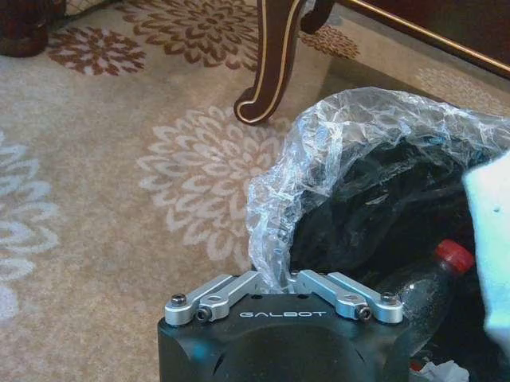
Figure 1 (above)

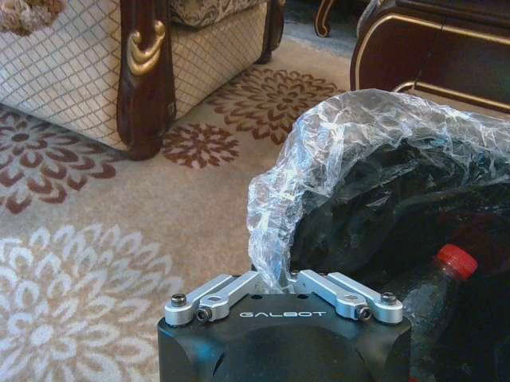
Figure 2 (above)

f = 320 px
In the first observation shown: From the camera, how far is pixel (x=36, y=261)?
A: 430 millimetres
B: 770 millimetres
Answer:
A: 430 millimetres
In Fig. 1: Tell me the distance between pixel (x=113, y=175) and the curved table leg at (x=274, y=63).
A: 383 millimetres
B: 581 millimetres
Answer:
A: 383 millimetres
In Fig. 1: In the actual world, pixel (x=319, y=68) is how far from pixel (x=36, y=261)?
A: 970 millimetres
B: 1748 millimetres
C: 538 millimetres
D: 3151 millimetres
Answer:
A: 970 millimetres
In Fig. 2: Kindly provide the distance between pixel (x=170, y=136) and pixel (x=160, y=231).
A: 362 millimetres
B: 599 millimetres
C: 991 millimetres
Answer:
A: 362 millimetres
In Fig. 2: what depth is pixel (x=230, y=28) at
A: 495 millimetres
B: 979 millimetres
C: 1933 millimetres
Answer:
B: 979 millimetres
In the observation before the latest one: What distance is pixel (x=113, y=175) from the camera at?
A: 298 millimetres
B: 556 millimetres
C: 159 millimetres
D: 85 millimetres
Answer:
B: 556 millimetres
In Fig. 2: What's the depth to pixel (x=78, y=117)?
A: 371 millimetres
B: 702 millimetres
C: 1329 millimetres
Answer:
B: 702 millimetres
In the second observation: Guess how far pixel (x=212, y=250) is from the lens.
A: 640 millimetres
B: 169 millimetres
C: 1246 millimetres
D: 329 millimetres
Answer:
A: 640 millimetres
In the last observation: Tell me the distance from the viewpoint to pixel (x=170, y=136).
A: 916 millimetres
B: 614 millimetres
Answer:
A: 916 millimetres
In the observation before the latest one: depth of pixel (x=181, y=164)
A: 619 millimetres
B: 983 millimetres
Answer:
A: 619 millimetres
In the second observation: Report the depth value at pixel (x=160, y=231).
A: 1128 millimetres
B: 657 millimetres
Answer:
B: 657 millimetres
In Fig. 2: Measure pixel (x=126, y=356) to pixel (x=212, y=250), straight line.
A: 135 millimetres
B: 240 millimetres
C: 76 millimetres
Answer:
B: 240 millimetres
